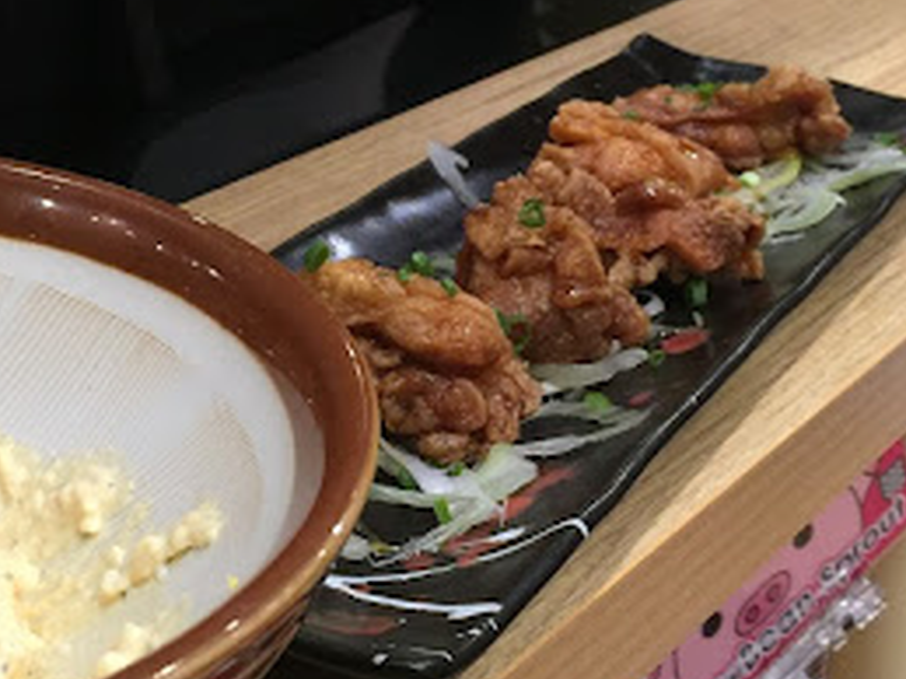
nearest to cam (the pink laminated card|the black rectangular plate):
the black rectangular plate
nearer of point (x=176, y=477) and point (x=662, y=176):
point (x=176, y=477)
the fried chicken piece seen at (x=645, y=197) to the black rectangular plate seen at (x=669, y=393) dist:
2.9 inches
